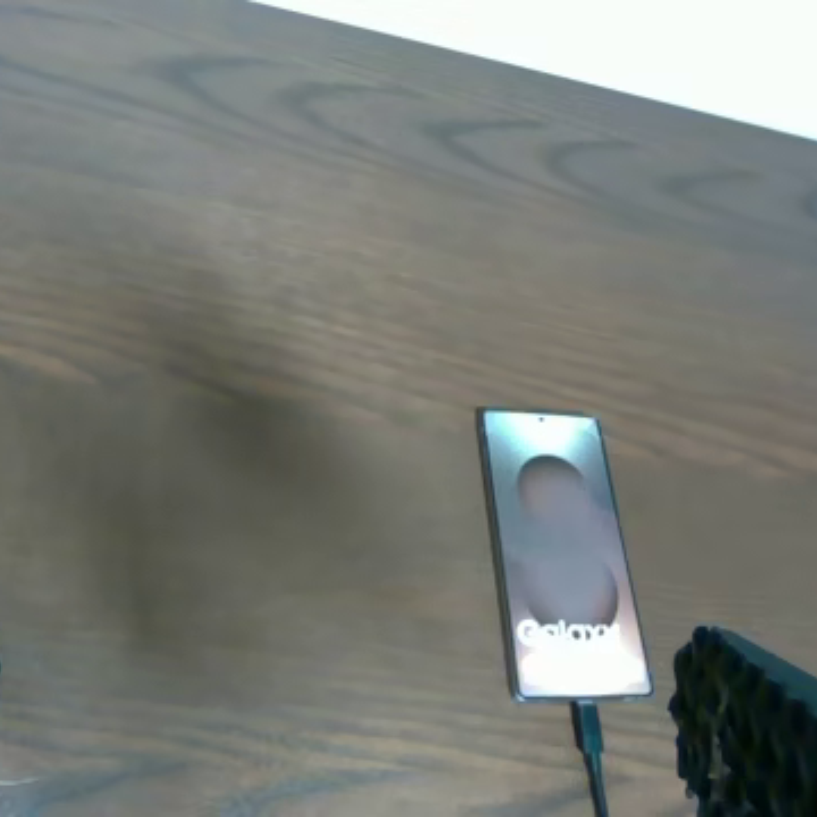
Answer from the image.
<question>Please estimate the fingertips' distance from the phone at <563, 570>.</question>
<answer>I'd put it at 33.4 centimeters.</answer>
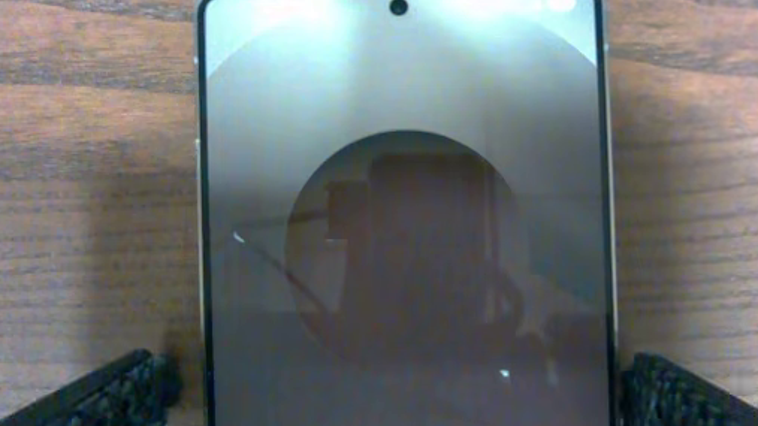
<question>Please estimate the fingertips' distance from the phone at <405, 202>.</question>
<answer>I'd put it at 3.5 centimeters.</answer>
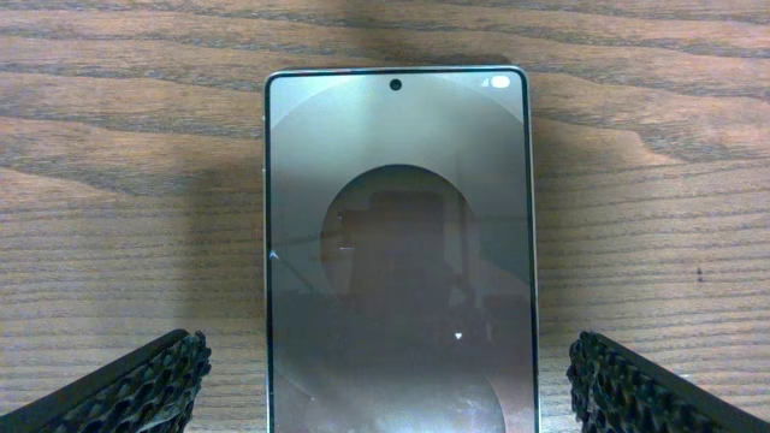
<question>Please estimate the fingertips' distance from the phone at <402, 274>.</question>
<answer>I'd put it at 2.4 centimeters.</answer>
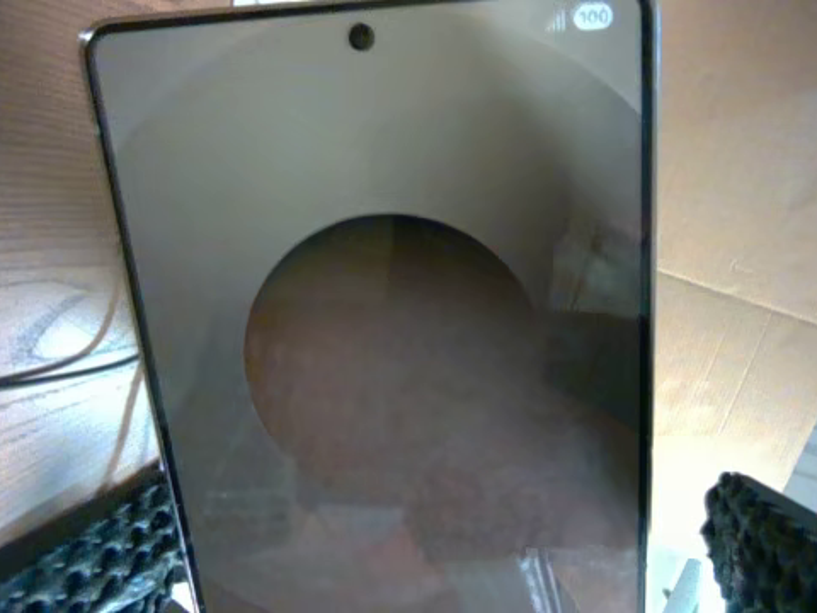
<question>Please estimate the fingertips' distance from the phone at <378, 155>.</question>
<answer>I'd put it at 5.8 centimeters.</answer>
